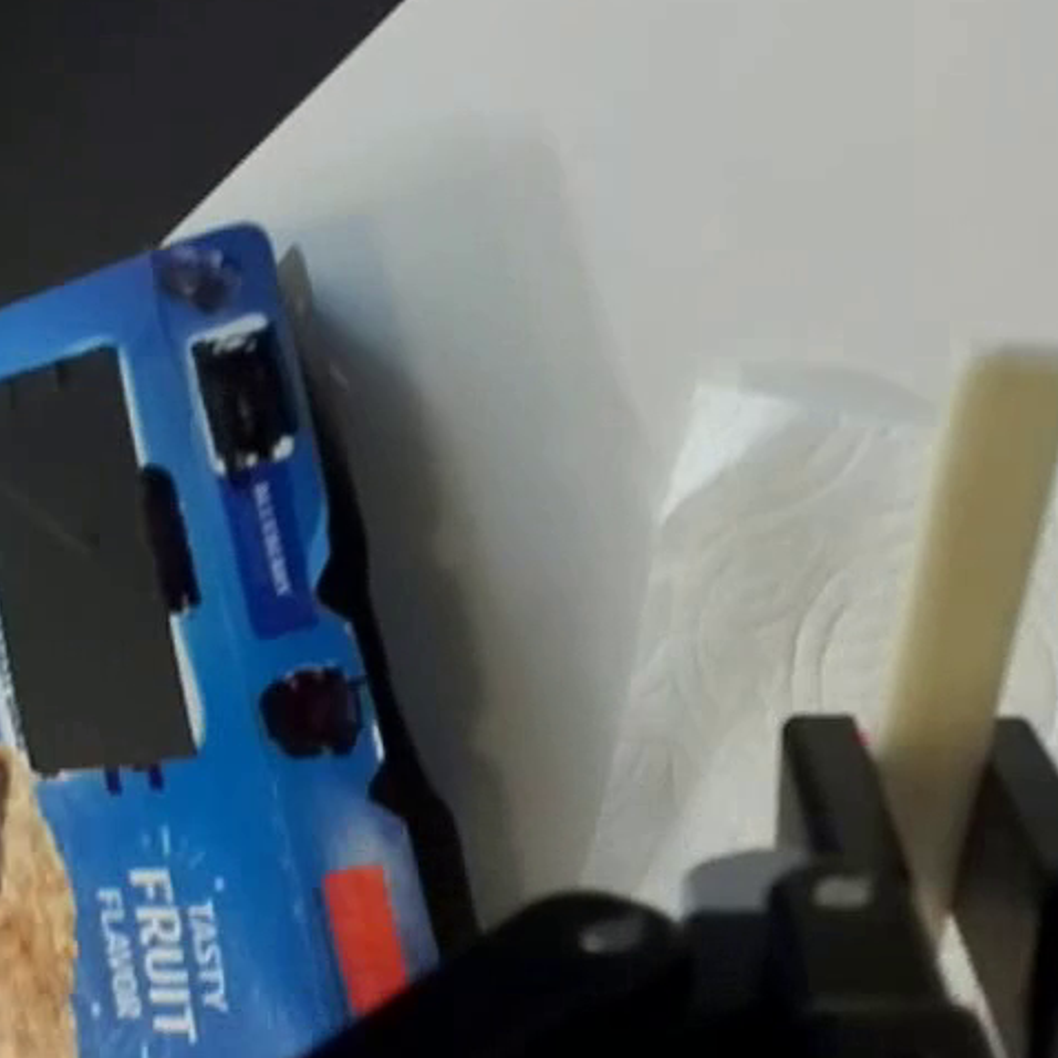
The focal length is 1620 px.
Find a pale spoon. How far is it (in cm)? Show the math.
Position in the image: (974, 545)
Endpoints: (901, 618), (1012, 646)
Size in pixels = √((1012 − 901)² + (646 − 618)²) = 114 px
True size ≈ 1.1 cm
Distance from the camera = focal length × true size / size in pixels = 1620 × 1.1 / 114 = 15.6 cm
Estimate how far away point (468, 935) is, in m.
0.36
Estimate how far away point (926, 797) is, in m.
0.16
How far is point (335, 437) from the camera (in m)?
0.37
